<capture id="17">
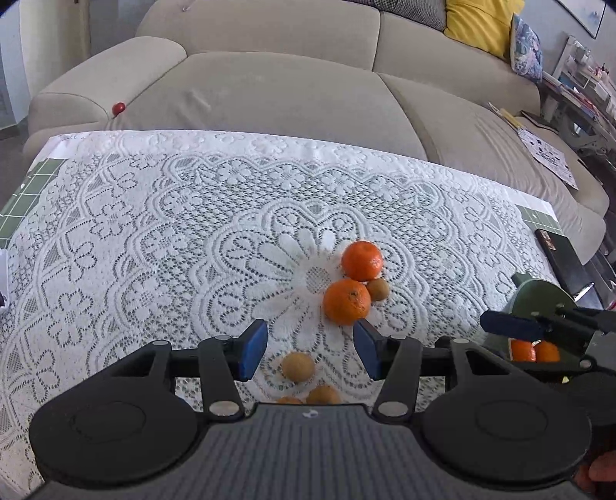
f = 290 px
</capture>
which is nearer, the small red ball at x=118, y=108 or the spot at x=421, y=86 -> The small red ball at x=118, y=108
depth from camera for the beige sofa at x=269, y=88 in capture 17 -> 59.7 centimetres
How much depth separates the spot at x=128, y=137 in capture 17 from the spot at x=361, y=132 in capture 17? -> 13.6 centimetres
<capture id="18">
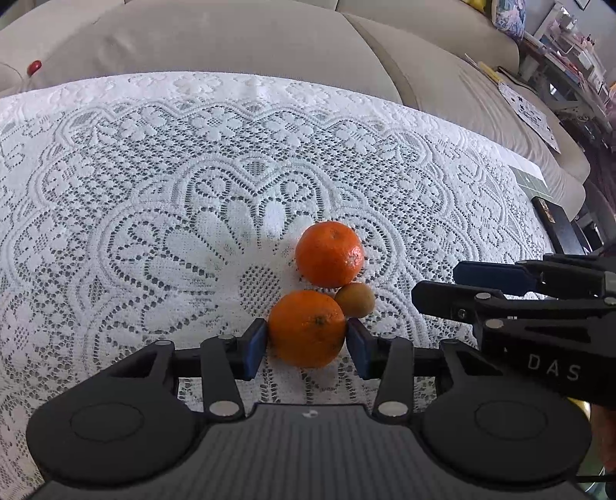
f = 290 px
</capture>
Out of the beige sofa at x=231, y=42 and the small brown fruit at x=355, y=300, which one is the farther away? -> The beige sofa
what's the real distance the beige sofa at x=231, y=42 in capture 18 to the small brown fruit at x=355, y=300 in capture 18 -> 44.3 centimetres
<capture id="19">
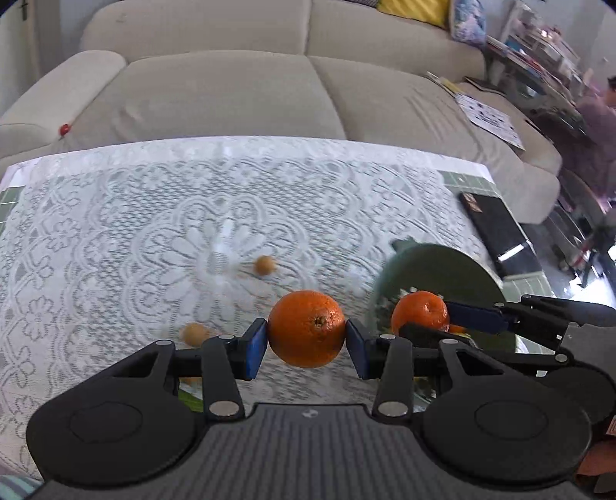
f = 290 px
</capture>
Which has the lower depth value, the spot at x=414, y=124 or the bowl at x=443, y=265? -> The bowl at x=443, y=265
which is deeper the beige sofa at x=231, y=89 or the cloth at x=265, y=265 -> The beige sofa
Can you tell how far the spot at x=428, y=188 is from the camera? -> 52.5 centimetres
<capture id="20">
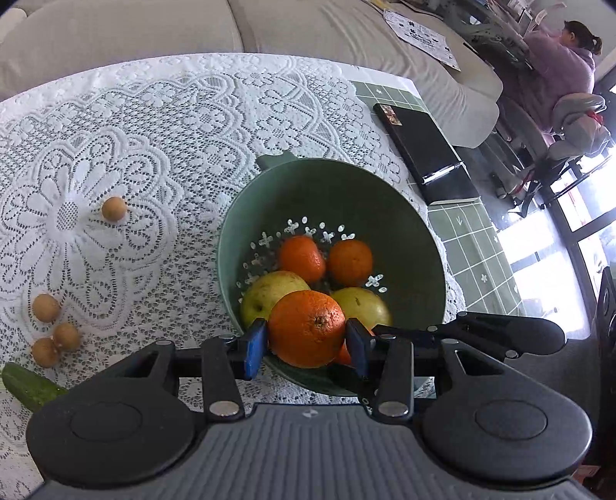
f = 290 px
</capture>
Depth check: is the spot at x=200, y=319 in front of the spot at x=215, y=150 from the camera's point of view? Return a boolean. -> True
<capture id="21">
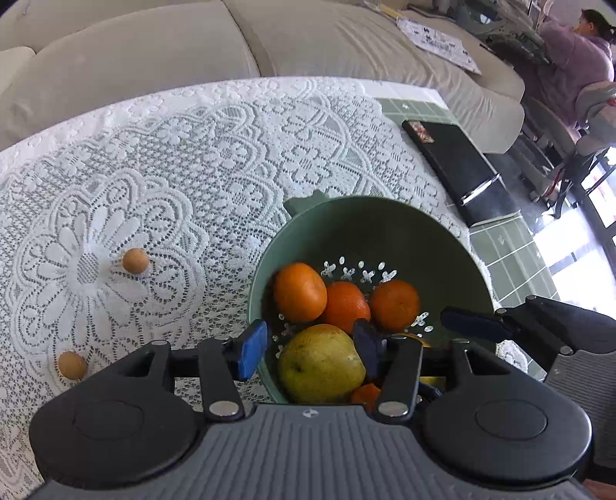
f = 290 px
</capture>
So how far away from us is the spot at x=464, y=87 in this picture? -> 65.5 centimetres
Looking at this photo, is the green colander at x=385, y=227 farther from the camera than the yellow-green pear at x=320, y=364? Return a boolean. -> True
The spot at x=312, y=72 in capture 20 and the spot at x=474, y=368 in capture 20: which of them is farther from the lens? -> The spot at x=312, y=72 in capture 20
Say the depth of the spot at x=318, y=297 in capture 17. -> 28.8 centimetres
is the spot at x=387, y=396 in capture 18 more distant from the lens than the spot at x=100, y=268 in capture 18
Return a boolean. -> False
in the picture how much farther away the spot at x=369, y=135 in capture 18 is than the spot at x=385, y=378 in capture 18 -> 23.2 centimetres
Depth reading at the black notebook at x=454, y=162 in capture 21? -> 39.4 centimetres
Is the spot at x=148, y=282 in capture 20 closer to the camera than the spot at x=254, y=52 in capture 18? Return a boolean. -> True
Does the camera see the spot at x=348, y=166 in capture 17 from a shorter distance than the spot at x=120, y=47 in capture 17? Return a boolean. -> True
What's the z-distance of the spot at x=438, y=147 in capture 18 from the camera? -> 34.8 centimetres
